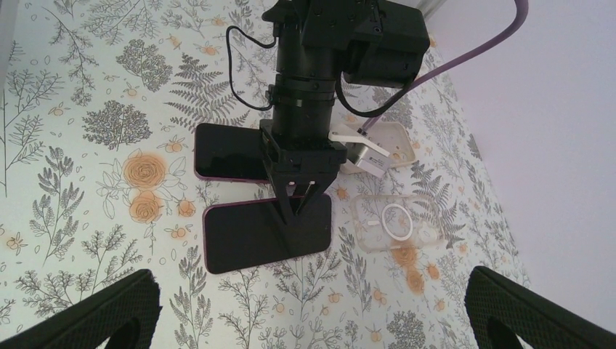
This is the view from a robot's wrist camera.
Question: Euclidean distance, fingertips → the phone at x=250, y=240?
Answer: Approximately 25.8 centimetres

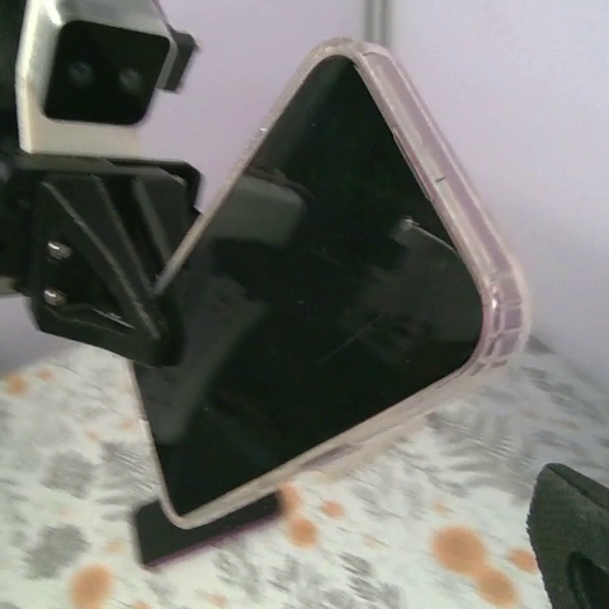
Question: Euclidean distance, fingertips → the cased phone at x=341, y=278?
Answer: Approximately 4.6 centimetres

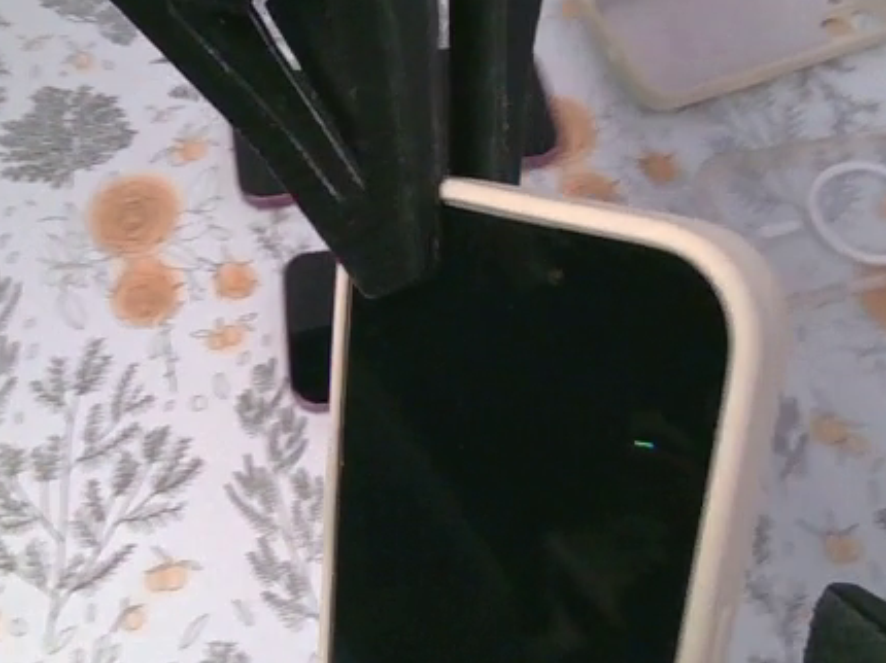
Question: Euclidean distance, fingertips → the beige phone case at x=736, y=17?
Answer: Approximately 43.7 centimetres

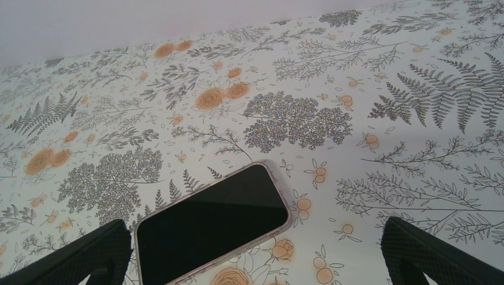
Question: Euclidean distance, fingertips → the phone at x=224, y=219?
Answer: Approximately 15.1 centimetres

